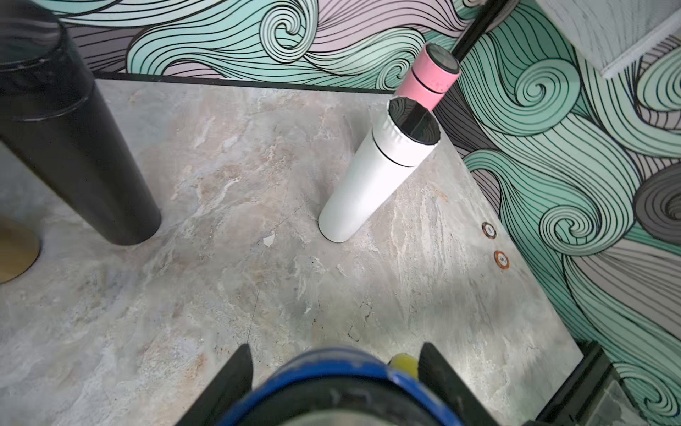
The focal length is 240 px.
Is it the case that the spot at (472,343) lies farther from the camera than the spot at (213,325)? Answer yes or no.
yes
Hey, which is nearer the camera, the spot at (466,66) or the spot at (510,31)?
the spot at (510,31)
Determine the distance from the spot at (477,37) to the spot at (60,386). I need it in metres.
~0.951 metres
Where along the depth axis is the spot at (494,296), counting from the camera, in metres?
~0.485 metres
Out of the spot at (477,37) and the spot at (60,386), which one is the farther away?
the spot at (477,37)
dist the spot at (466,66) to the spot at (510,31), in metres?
~0.110 metres
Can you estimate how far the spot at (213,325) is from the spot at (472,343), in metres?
~0.419 metres
